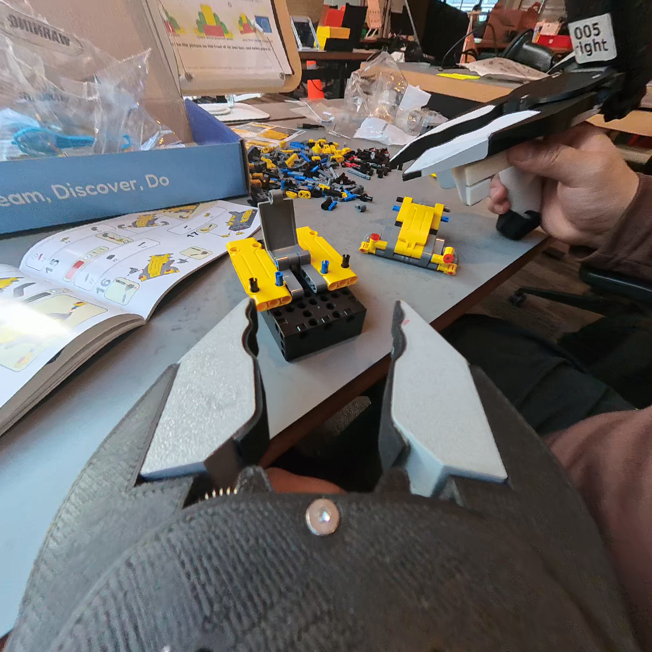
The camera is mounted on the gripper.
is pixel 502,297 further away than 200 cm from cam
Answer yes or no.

No.

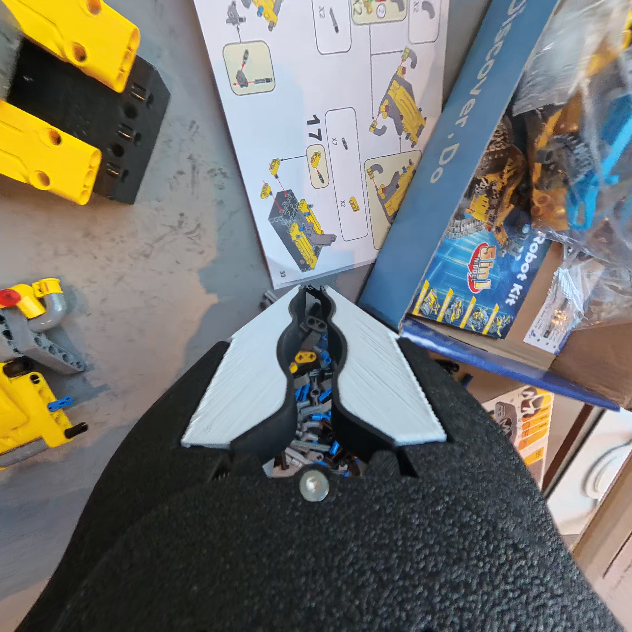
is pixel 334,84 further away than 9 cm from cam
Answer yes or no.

Yes.

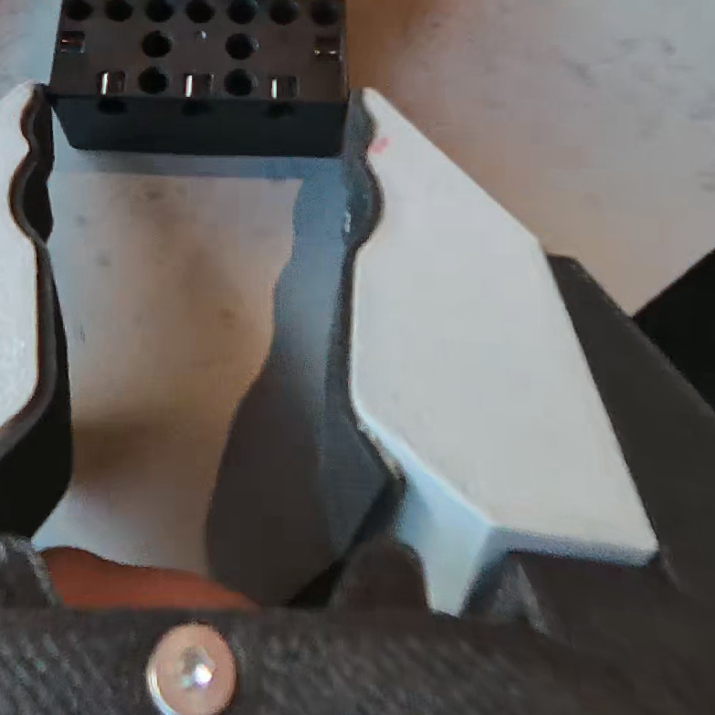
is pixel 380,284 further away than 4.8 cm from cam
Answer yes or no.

Yes.

